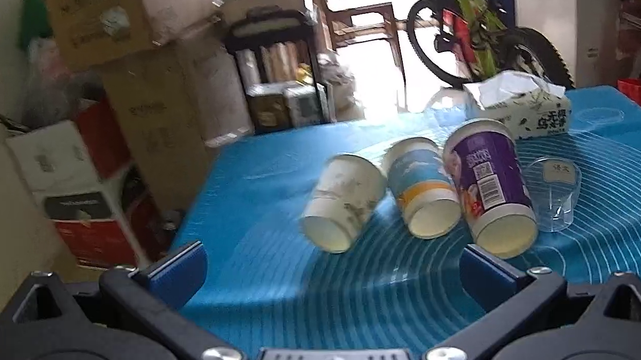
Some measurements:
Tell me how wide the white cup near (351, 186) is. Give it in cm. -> 5.6 centimetres
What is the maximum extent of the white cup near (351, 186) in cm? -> 9.2 centimetres
